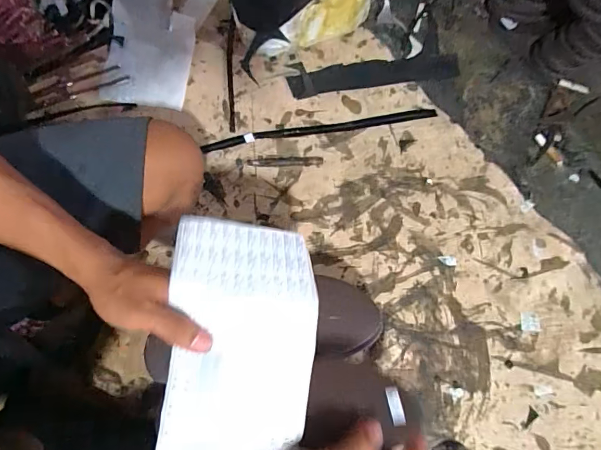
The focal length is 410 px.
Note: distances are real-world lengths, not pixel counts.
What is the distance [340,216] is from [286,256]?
21.0 cm

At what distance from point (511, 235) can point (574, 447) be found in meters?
0.28

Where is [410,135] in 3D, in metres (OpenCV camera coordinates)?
(0.155, -0.125, 0.599)

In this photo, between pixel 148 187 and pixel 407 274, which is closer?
pixel 148 187

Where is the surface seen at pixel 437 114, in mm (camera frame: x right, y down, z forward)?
(195, -158, 612)

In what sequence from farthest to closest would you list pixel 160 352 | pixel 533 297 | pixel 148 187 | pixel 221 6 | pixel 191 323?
1. pixel 221 6
2. pixel 533 297
3. pixel 160 352
4. pixel 148 187
5. pixel 191 323

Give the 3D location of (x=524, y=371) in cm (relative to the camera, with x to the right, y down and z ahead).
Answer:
(28.4, 18.9, 52.5)

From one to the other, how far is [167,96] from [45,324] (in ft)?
1.16

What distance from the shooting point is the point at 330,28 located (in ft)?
1.93

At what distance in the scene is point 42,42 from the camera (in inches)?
22.55

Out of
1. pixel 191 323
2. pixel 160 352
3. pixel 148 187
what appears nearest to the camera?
pixel 191 323

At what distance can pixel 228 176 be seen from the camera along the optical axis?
57.6 cm

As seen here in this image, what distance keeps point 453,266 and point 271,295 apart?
312mm

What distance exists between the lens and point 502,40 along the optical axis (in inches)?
25.39

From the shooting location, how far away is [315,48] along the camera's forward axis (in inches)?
24.60

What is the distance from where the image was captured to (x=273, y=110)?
0.60m

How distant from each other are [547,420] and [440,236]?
0.872ft

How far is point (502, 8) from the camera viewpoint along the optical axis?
64.3cm

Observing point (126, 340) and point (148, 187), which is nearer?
point (148, 187)

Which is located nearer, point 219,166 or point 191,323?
point 191,323

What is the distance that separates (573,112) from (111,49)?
67.6cm

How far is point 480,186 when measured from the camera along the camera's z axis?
1.913 ft

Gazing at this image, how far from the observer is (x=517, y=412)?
1.697ft
